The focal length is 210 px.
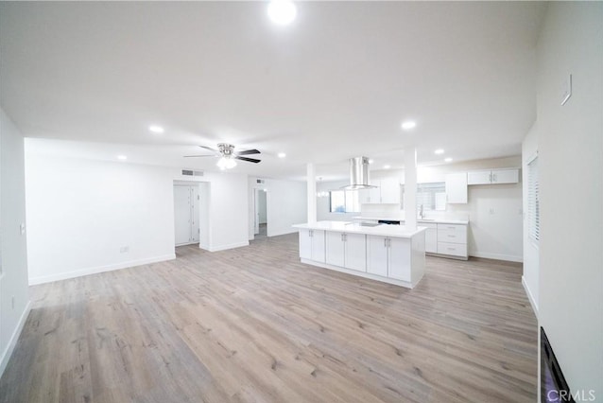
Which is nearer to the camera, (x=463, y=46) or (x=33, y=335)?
(x=463, y=46)

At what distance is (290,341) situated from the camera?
2278 mm

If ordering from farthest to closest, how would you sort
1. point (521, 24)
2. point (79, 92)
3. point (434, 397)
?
point (79, 92) > point (434, 397) > point (521, 24)

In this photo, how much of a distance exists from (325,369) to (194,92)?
109 inches

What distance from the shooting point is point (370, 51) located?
1.42 metres

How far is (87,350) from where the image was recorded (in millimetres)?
2222

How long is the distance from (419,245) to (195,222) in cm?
735

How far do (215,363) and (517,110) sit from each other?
4.19 meters

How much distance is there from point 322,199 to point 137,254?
25.3 feet

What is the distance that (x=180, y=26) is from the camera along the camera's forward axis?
1.20 m

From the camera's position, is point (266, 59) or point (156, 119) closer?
point (266, 59)

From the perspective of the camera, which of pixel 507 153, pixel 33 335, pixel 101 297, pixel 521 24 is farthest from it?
pixel 507 153

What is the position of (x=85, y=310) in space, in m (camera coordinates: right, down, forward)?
(-3.14, 1.59, 3.07)

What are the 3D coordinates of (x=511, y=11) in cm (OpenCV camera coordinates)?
(114, -102, 114)

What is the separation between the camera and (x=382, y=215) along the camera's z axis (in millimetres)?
7258

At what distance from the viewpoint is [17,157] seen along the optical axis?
107 inches

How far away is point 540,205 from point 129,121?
155 inches

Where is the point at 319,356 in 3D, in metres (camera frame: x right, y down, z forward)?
(0.18, 1.50, 2.05)

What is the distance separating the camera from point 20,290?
107 inches

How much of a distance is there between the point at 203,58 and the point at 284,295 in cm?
321

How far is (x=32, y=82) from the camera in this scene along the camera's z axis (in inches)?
68.5

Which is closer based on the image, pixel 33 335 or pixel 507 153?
pixel 33 335

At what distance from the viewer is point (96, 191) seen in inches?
189
